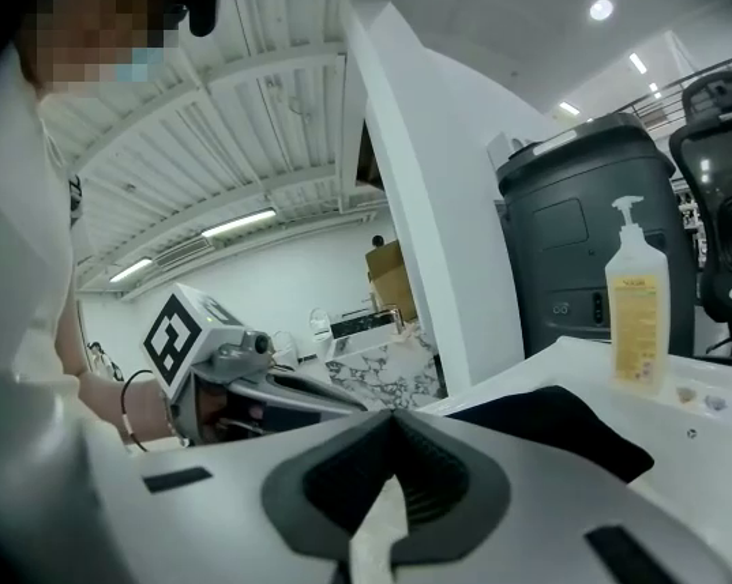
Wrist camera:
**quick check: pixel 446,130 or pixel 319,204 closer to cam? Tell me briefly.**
Pixel 446,130 is closer to the camera.

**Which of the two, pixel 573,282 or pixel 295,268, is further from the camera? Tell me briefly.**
Pixel 295,268 is further away.

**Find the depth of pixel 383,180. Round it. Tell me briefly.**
I'd estimate 1.6 m.

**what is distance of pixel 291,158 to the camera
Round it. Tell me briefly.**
Depth: 2.4 m.

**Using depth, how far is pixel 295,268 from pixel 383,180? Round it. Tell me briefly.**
I'd say 2.7 m.

